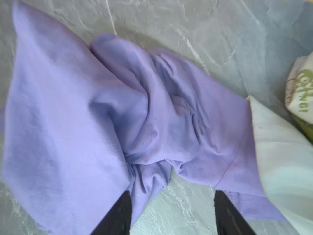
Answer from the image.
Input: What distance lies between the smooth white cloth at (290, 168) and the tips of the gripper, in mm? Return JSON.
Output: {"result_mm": 117}
